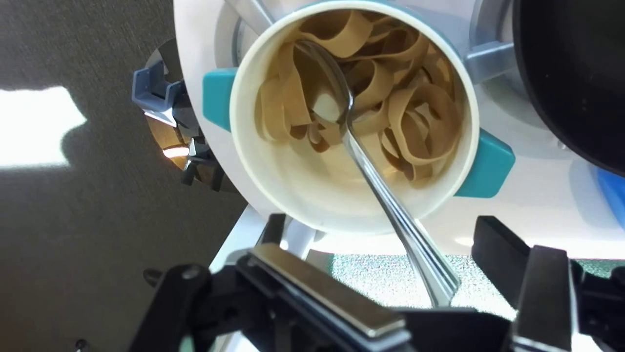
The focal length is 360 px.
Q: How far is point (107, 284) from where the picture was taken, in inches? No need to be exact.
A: around 84 in
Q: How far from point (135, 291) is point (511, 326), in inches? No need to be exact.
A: around 94 in
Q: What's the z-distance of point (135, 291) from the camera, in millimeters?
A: around 2118 mm
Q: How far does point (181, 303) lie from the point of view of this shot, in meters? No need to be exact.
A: around 0.09 m
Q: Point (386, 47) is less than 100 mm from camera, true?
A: no
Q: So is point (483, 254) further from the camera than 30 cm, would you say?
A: no
